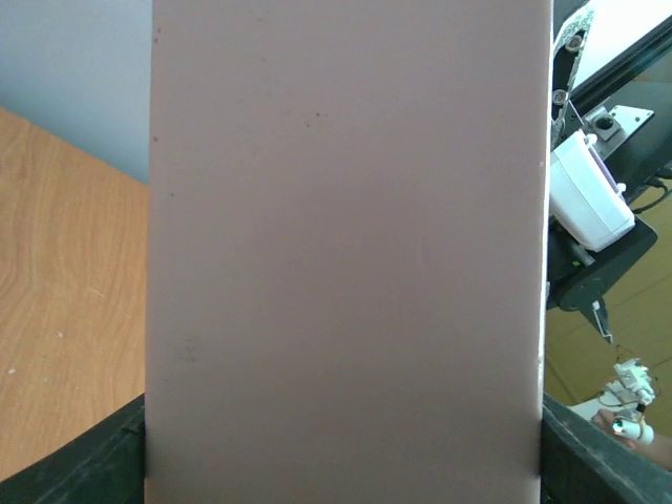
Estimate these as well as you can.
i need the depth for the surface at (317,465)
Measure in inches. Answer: 2.7 inches
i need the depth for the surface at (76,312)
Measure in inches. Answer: 14.1 inches
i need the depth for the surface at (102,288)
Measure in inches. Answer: 15.6 inches
